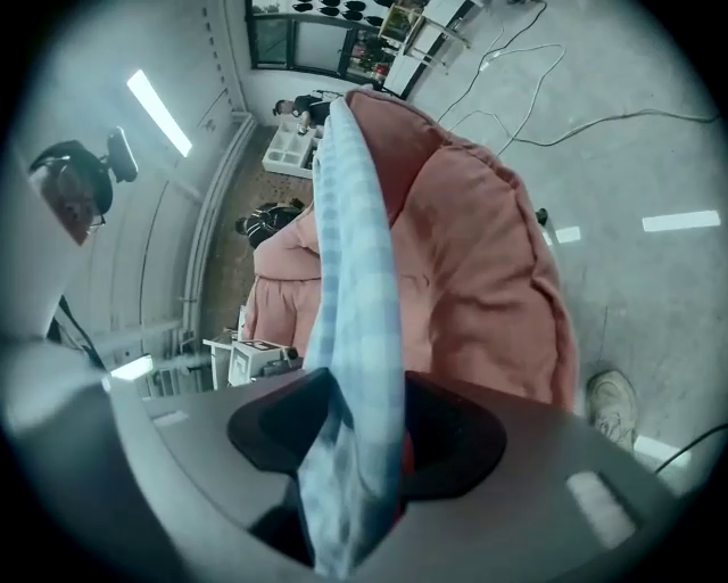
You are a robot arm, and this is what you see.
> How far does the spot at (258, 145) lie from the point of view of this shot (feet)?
It's roughly 8 feet from the lens.
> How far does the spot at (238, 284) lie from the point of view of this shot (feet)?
It's roughly 8 feet from the lens.
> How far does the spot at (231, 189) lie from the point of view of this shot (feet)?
It's roughly 7 feet from the lens.
